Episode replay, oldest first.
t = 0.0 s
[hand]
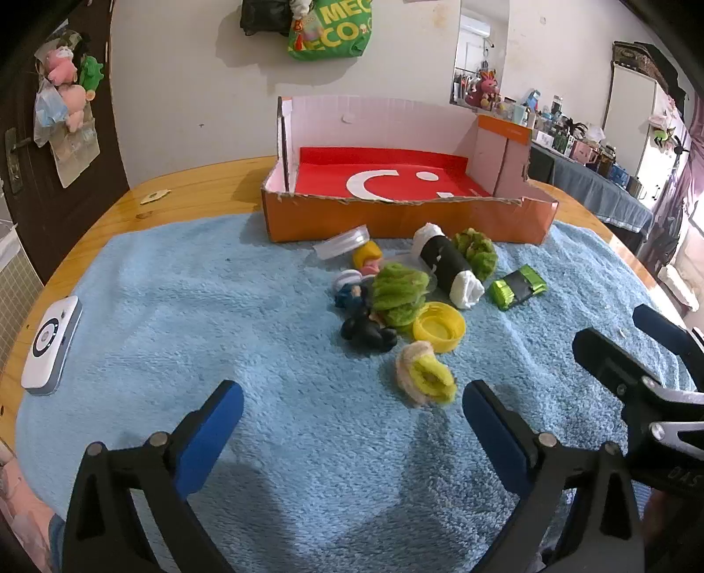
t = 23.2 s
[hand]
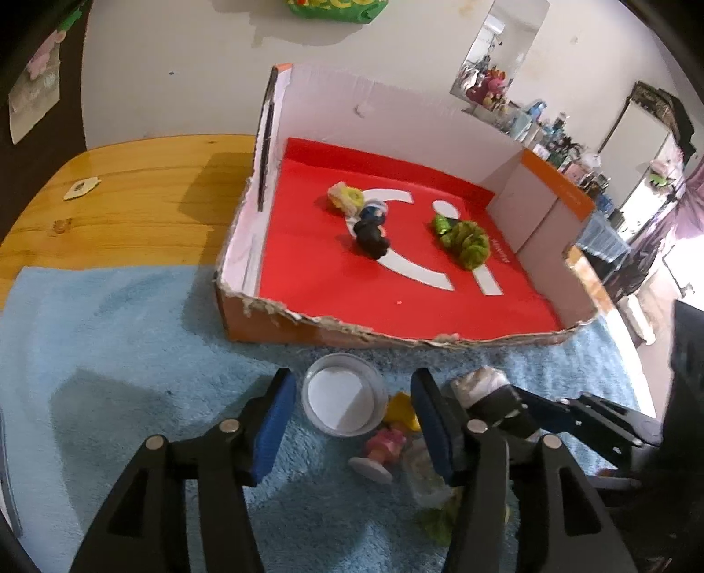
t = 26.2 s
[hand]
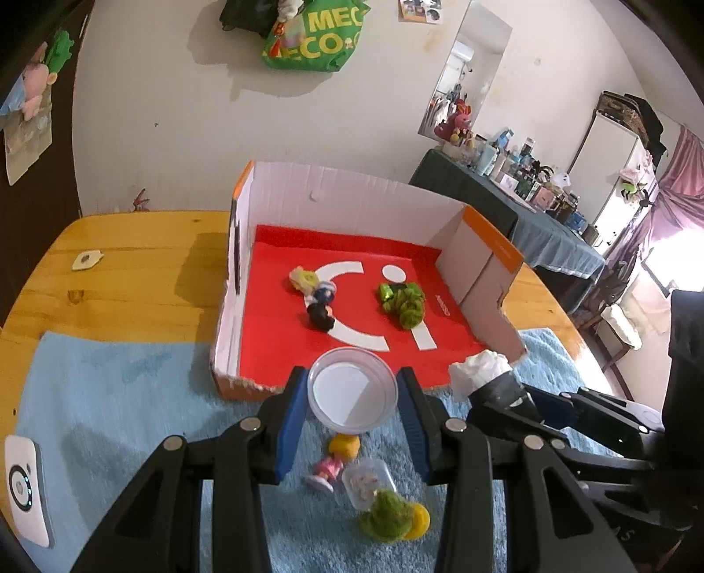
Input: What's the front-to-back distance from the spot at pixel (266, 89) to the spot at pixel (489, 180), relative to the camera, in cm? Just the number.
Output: 24
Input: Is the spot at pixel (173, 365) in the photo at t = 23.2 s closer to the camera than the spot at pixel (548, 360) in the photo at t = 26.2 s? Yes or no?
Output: yes
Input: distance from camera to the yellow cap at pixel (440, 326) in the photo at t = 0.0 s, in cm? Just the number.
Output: 15
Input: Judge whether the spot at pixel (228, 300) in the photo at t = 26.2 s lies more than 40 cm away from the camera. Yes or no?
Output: no
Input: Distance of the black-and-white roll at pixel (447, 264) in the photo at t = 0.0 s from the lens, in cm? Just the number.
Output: 16
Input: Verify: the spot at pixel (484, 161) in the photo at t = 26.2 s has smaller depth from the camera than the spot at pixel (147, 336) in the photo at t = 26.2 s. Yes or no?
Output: no
